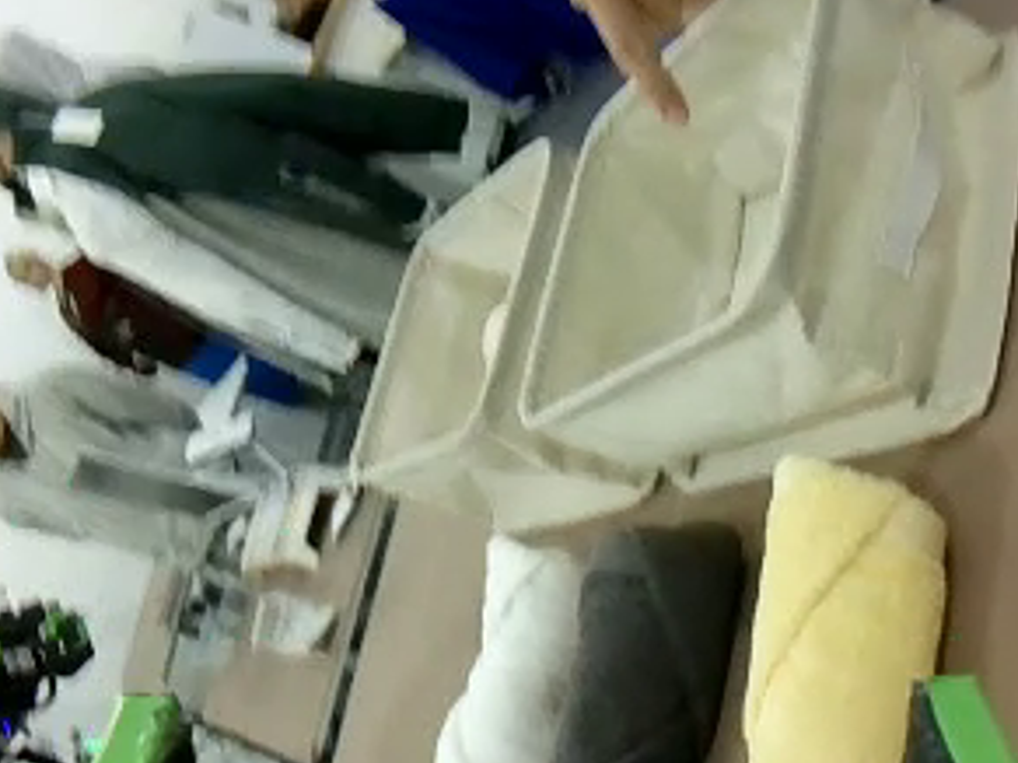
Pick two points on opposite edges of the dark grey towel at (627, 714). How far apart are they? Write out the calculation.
True span ≈ 7.8 cm
Edge pixels: (568, 702), (711, 733)
Apparent span = sqrt((711 - 568)^2 + (733 - 702)^2) = 146 px
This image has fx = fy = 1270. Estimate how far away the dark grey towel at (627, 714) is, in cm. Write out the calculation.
Distance = focal length * true span / apparent span = 1270 * 7.8 / 146 = 67.8 cm
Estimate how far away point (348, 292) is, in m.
2.103
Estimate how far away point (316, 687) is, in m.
2.125
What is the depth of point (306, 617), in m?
2.246
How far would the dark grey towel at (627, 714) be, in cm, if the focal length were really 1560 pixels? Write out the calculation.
Distance = focal length * true span / apparent span = 1560 * 7.8 / 146 = 83.3 cm
